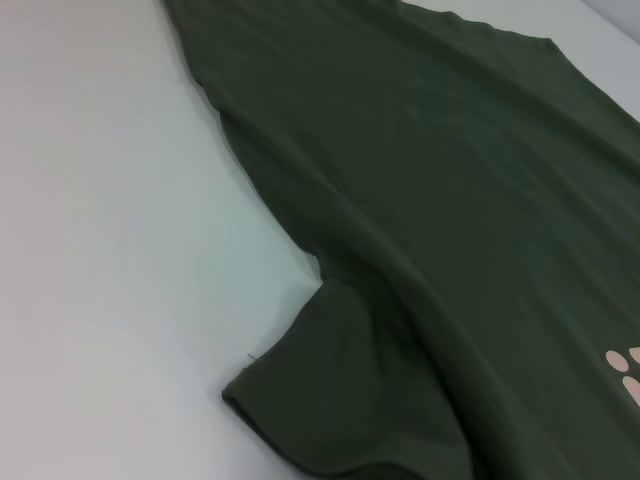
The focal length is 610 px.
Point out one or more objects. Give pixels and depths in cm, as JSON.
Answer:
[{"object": "sleeve", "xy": [340, 401], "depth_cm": 23.8}]

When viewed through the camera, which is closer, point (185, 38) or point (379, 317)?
point (379, 317)

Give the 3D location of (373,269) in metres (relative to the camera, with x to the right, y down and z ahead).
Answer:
(0.028, 0.012, 0.285)

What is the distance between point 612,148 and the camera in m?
0.55

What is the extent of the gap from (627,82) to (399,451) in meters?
0.70

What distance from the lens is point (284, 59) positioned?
1.480ft

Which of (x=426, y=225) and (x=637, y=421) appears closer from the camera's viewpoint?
(x=637, y=421)

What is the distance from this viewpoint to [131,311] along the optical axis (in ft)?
0.77

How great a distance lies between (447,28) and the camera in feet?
2.14

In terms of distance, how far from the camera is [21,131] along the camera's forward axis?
289 mm

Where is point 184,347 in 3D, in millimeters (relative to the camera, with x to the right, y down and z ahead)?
(-49, 39, 232)

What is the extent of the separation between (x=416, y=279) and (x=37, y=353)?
16.2 cm

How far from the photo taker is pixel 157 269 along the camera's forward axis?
0.26 metres

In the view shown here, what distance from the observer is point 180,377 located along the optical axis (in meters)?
0.22

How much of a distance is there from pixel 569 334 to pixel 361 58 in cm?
29.0

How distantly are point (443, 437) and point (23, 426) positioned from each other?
0.15 m

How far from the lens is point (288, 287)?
276 millimetres

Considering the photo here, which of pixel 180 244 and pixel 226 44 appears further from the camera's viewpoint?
pixel 226 44
